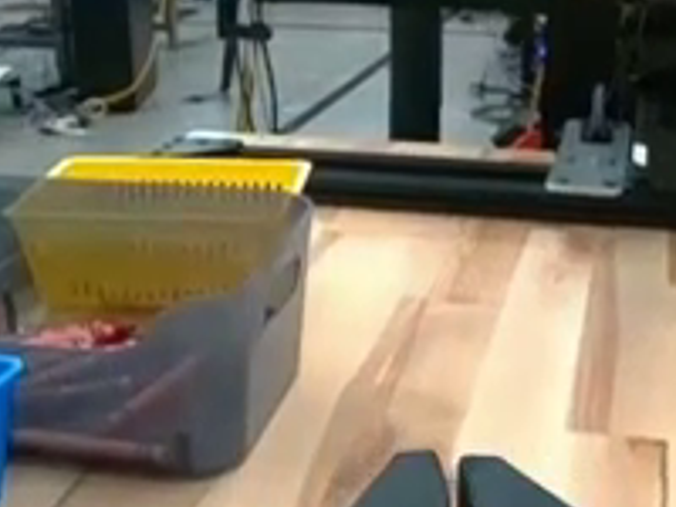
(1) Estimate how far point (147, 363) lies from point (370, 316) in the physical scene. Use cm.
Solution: 19.3
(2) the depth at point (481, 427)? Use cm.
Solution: 47.4
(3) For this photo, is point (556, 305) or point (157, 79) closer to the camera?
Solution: point (556, 305)
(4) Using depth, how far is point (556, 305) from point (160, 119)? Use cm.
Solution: 372.3
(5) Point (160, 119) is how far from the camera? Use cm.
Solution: 419.6
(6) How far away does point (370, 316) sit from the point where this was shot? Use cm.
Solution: 58.7
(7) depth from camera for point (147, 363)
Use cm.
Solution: 41.6
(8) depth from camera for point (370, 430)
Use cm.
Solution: 47.3
